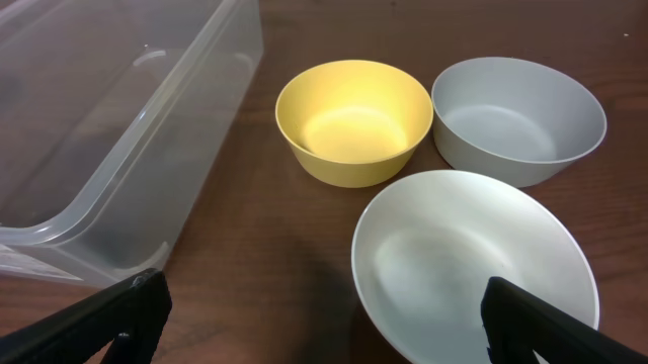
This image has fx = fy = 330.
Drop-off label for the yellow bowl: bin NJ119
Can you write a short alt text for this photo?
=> Three empty bowls and a clear plastic bin sit on a dark wooden surface in front of a black gripper.
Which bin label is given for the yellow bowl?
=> Bin NJ119
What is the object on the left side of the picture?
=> It is a clear plastic container with an open top.
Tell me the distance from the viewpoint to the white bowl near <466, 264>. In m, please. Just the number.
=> 0.217
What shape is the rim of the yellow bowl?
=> The rim of the yellow bowl is round.
